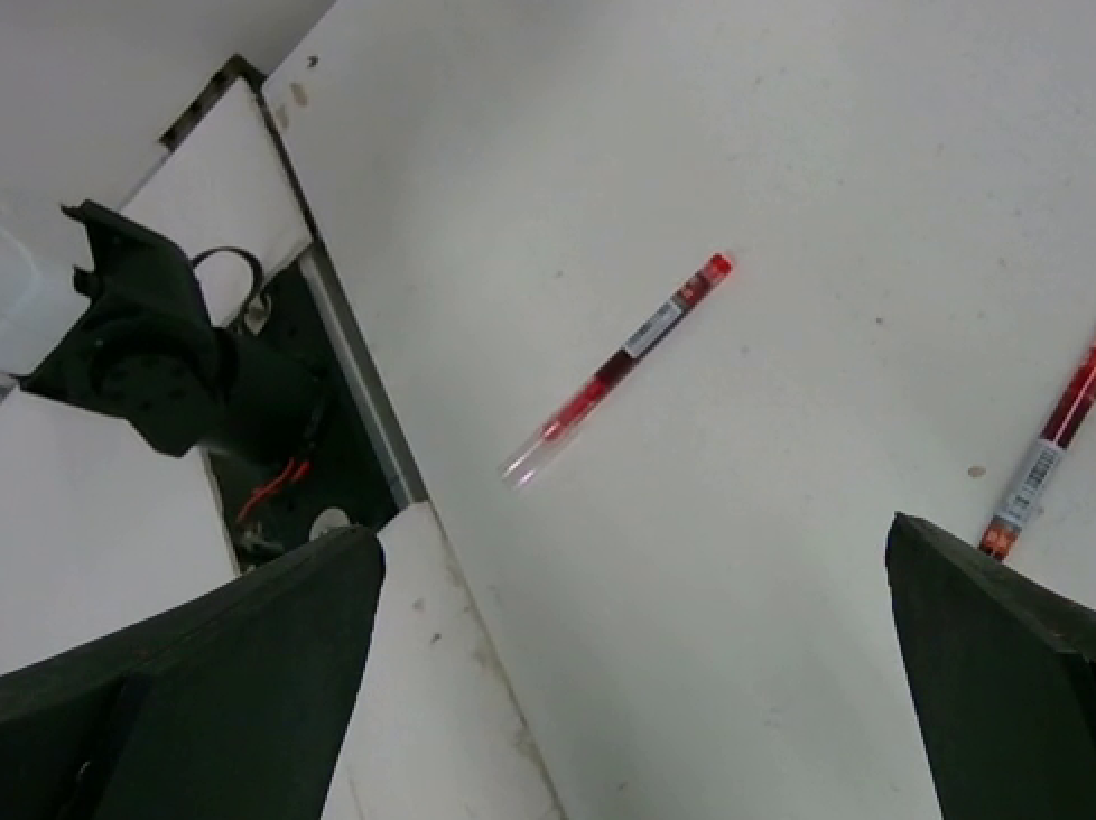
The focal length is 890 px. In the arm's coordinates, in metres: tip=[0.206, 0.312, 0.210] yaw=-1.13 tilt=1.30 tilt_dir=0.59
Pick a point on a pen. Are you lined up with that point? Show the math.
Pen: at (556, 431)
Spot straight below the gripper: (913, 663)
Gap right in the picture ≈ -0.147 m
Gap up in the picture ≈ 0.113 m
Picture right, in the arm's axes = (cos(yaw), sin(yaw)) = (cos(-1.13), sin(-1.13)) = (0.427, -0.904)
Picture up, in the arm's axes = (-sin(yaw), cos(yaw)) = (0.904, 0.427)
Move = gap right × picture right + gap up × picture up = -0.147 × (0.427, -0.904) + 0.113 × (0.904, 0.427) = (0.039, 0.181) m
New position = tip + move = (0.206, 0.312) + (0.039, 0.181) = (0.245, 0.493) m
Length of the move = √(0.039² + 0.181²) = 0.185 m
Lined up (within 0.02 m)? 0.185 ≥ 0.02, so no
